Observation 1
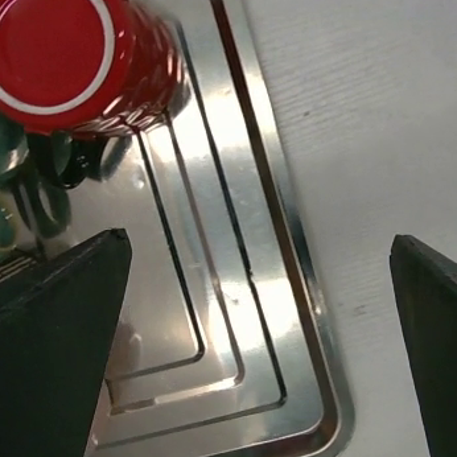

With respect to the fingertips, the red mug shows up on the left side of the frame.
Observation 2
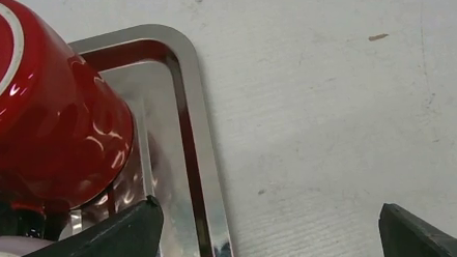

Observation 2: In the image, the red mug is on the left.
